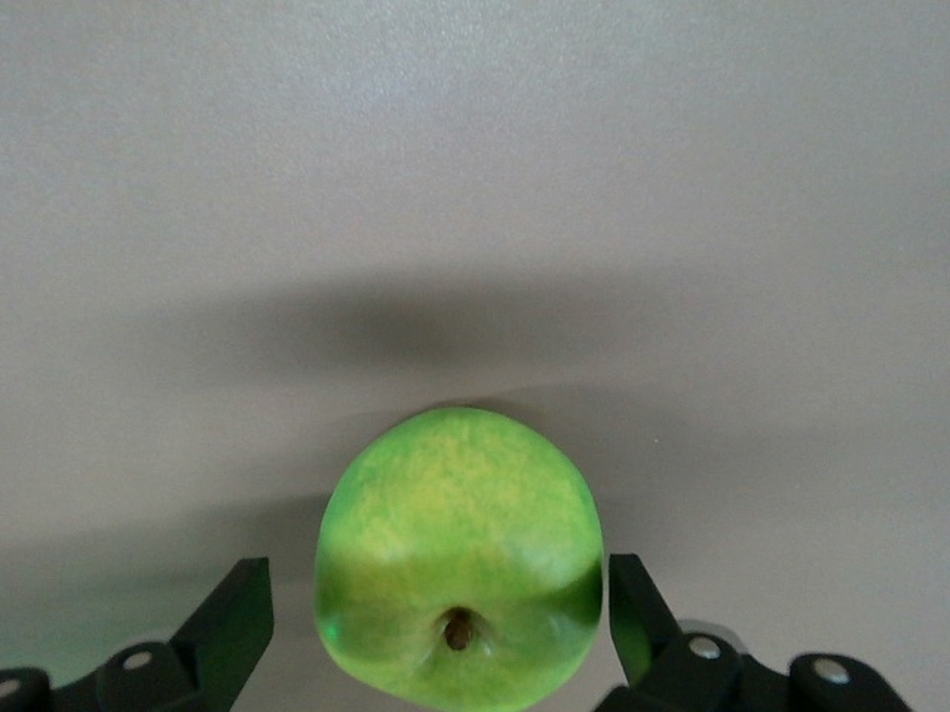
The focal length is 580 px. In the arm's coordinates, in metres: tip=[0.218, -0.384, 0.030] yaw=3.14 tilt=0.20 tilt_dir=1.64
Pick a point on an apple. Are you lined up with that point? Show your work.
Apple: pixel (462, 571)
Going straight down, the gripper lands at: (440, 567)
Offset right in the picture ≈ 0.007 m
Offset up in the picture ≈ 0.021 m
Picture right, in the arm's axes = (cos(yaw), sin(yaw)) = (cos(3.14), sin(3.14)) = (-1.000, 0.002)
Picture up, in the arm's axes = (-sin(yaw), cos(yaw)) = (-0.002, -1.000)
Move = offset right × picture right + offset up × picture up = 0.007 × (-1.000, 0.002) + 0.021 × (-0.002, -1.000) = (-0.007, -0.021) m
Goal = tip + move = (0.218, -0.384) + (-0.007, -0.021) = (0.211, -0.405) m
Length of the move = √((-0.007)² + (-0.021)²) = 0.022 m
Lined up (within 0.02 m)? 0.022 ≥ 0.02, so no
